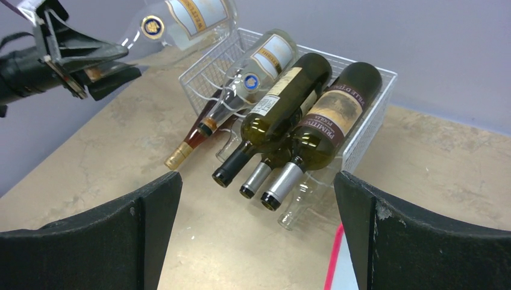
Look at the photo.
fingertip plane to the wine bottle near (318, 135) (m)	0.165
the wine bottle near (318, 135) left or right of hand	right
